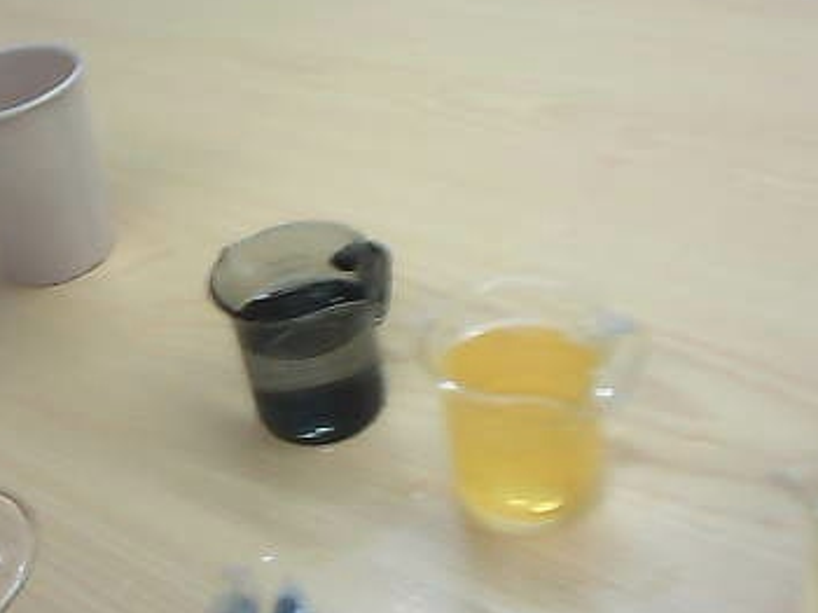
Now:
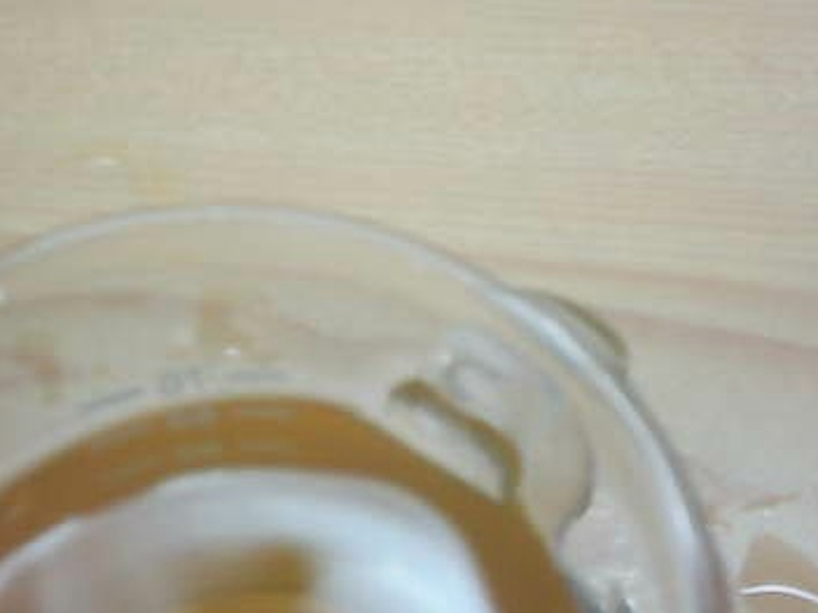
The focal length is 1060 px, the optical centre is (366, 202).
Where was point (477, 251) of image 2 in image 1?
[648, 327]
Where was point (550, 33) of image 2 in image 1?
[719, 248]
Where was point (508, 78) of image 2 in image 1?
[690, 264]
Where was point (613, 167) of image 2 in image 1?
[718, 308]
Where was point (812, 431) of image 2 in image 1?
[743, 408]
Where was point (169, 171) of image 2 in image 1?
[536, 274]
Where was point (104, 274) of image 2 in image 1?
[503, 308]
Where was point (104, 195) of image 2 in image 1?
[509, 278]
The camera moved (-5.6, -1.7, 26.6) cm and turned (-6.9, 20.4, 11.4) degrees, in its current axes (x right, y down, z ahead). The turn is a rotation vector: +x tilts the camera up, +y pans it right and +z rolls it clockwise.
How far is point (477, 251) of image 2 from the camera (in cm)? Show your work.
Same point in image 1: (648, 327)
Lens distortion: small
Without the rotation = (648, 327) rotated by (6.9, -20.4, -11.4) degrees = (271, 177)
Parallax in x = 271 − 477 = -206 px
Pixels from centre = 271 − 366 = -95 px
Depth = (focal length × move right − pixels from centre × move ahead) / parallax = (1060 × (-5.6) − (-95) × 26.6) / (-206) = (-5936 − (-2527)) / (-206) = -3409 / (-206) = 16.5 cm
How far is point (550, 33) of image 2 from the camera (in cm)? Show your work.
Same point in image 1: (719, 248)
Lens distortion: small
Without the rotation = (719, 248) rotated by (6.9, -20.4, -11.4) degrees = (321, 90)
Parallax in x = 321 − 550 = -229 px
Pixels from centre = 321 − 366 = -45 px
Depth = (focal length × move right − pixels from centre × move ahead) / parallax = (1060 × (-5.6) − (-45) × 26.6) / (-229) = (-5936 − (-1197)) / (-229) = -4739 / (-229) = 20.7 cm
